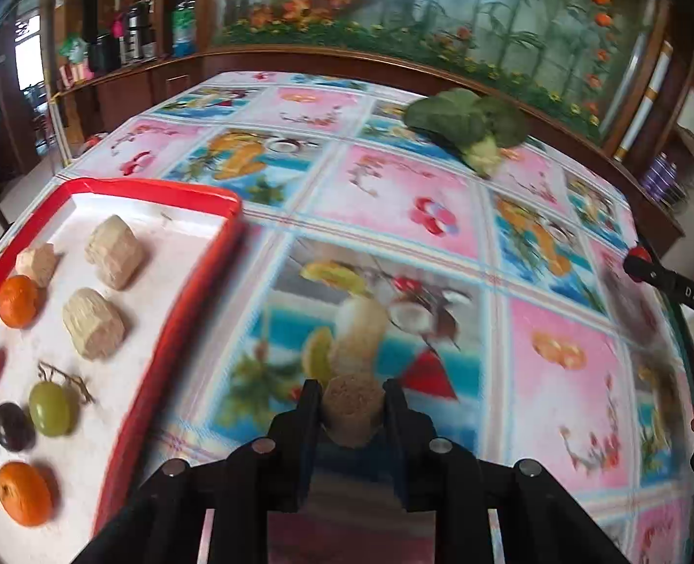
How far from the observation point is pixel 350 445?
10.9cm

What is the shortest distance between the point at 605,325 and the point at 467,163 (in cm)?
21.0

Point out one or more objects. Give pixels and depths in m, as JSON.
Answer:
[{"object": "tan chunk", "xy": [351, 411], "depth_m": 0.096}, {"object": "cloth", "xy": [452, 277], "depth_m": 0.179}]

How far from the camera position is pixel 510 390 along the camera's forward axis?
13.6cm

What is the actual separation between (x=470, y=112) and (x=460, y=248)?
0.591 feet

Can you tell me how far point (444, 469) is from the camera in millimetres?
62

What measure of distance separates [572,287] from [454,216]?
0.118 m

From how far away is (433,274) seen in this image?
0.586ft

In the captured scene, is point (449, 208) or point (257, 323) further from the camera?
point (449, 208)

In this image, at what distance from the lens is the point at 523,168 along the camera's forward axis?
0.323m

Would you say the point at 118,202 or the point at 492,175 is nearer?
the point at 118,202

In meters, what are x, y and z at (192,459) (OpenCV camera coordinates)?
(-0.065, 0.072, 0.097)

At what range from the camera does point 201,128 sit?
27.9 centimetres

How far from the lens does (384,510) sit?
9.5cm

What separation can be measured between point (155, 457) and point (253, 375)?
61mm

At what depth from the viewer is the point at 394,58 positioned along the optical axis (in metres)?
0.865

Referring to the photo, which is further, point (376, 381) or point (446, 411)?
point (446, 411)

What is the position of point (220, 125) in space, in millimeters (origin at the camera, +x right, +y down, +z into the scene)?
(-140, -178, 284)
